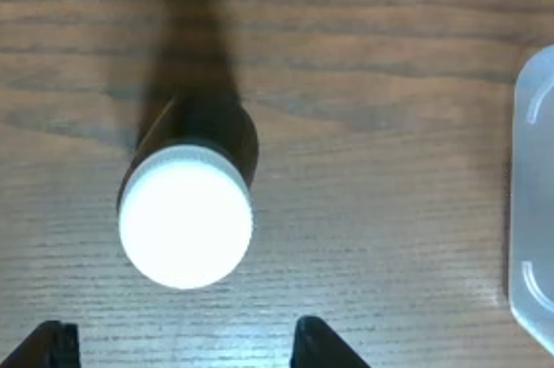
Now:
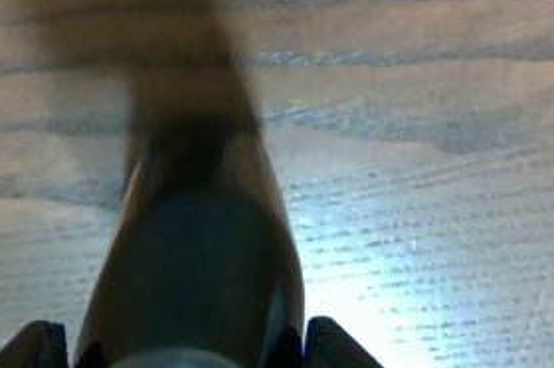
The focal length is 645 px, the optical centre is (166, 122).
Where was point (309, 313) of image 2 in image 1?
[258, 234]
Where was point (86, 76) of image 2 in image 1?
[130, 61]
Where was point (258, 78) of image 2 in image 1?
[238, 72]
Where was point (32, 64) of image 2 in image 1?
[99, 50]
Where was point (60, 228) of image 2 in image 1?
[99, 161]
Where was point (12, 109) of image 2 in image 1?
[81, 78]
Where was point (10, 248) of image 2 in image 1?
[65, 172]
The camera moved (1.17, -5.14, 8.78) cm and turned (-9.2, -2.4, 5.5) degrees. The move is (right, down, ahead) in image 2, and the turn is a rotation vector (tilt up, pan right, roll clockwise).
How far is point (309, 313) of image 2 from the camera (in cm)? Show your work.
Same point in image 1: (258, 234)
Lens distortion: small
Without the rotation = (258, 234) rotated by (9.2, 2.4, -5.5) degrees = (290, 119)
Disparity in y = 119 - 313 = -194 px
Pixels from centre = 119 - 122 = -3 px
Depth = (focal length * move down - pixels from centre * move ahead) / disparity = (645 * (-5.14) - (-3) * 8.78) / (-194) = (-3315.3 - (-26.34)) / (-194) = -3288.96 / (-194) = 17.0 cm
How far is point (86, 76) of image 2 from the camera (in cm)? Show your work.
Same point in image 1: (130, 61)
Lens distortion: small
Without the rotation = (130, 61) rotated by (9.2, 2.4, -5.5) degrees = (146, -43)
Disparity in y = -43 - 76 = -119 px
Pixels from centre = -43 - 122 = -165 px
Depth = (focal length * move down - pixels from centre * move ahead) / disparity = (645 * (-5.14) - (-165) * 8.78) / (-119) = (-3315.3 - (-1448.7)) / (-119) = -1866.6 / (-119) = 15.7 cm
